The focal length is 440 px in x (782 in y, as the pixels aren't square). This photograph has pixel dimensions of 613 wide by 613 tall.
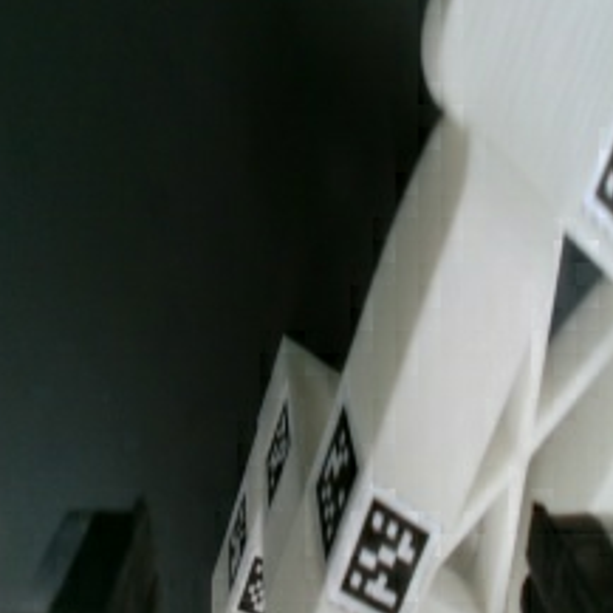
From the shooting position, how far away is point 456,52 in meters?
0.11

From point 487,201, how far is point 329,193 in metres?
0.10

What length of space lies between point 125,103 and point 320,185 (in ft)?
0.28

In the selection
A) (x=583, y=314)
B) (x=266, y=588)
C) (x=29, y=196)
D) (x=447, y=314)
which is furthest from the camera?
(x=29, y=196)

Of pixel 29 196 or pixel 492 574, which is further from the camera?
pixel 29 196

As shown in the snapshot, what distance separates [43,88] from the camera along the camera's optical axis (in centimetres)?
18.0

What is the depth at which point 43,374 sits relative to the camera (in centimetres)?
20.9

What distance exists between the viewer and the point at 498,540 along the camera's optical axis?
0.15m

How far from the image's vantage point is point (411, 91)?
20.0 centimetres

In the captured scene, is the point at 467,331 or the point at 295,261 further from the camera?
the point at 295,261

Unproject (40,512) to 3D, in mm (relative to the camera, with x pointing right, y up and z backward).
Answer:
(-133, -58, -226)

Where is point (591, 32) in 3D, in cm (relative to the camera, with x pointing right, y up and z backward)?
(7.0, 3.8, -10.8)

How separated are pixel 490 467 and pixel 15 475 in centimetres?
21.5

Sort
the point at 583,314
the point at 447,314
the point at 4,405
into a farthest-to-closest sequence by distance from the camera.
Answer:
the point at 4,405 > the point at 583,314 > the point at 447,314

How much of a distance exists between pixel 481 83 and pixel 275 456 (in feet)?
0.40

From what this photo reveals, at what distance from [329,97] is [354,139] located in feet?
0.05

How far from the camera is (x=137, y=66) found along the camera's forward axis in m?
0.18

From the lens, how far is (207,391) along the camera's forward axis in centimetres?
22.2

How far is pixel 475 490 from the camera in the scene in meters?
0.14

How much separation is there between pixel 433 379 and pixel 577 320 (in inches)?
2.17

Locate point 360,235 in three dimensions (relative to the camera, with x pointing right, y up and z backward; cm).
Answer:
(2.6, 1.9, -21.3)

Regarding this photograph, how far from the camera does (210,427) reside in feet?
0.75
